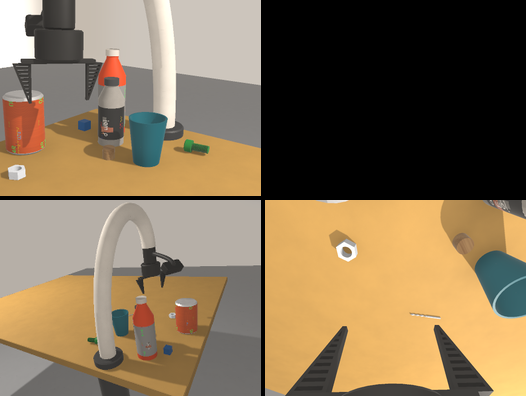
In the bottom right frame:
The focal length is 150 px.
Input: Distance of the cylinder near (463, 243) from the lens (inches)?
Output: That's 8.1 inches.
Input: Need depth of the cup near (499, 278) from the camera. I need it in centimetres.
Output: It's about 18.5 centimetres away.
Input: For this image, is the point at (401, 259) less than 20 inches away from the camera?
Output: Yes.
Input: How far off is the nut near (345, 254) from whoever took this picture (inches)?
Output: The nut near (345, 254) sits about 9.1 inches away.
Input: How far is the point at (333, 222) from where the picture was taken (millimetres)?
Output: Roughly 208 millimetres from the viewpoint.
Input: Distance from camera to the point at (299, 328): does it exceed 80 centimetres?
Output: No.
